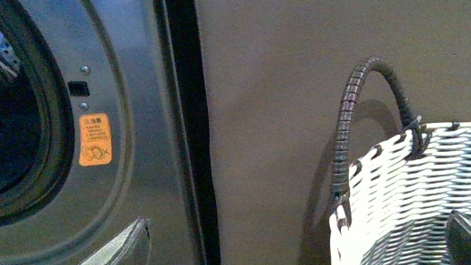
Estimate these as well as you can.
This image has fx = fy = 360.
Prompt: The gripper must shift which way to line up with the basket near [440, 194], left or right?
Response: right

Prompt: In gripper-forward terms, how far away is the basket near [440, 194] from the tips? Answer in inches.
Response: approximately 9.3 inches

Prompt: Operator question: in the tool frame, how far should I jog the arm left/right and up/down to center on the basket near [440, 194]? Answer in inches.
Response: right: 7.5 inches, down: 6.9 inches

